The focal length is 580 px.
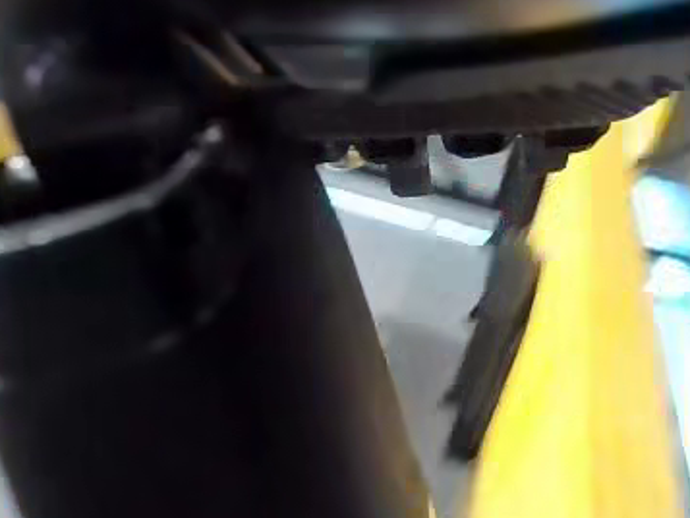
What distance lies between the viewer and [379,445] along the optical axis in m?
0.07

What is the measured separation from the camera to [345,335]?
0.213ft

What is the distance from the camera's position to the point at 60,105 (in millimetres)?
50

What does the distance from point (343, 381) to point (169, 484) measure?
20 mm

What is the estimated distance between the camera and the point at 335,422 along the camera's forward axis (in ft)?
0.21

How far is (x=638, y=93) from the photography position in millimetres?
63

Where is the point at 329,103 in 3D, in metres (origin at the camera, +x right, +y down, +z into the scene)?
(-0.001, -0.015, 0.056)

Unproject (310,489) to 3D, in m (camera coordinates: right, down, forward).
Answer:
(-0.004, 0.024, 0.061)

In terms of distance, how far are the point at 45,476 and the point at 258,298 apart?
0.03 m

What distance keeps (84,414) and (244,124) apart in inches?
1.13

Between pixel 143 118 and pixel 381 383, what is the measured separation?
43 mm

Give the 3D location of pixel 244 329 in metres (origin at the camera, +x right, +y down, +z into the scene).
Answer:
(-0.009, 0.007, 0.054)

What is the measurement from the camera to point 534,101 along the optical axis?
0.06m

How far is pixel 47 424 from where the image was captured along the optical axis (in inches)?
2.06

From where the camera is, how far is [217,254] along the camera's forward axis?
0.171 ft

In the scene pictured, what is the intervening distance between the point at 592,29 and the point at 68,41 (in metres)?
0.05

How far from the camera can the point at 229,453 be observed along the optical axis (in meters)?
0.06

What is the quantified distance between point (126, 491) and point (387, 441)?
0.115ft
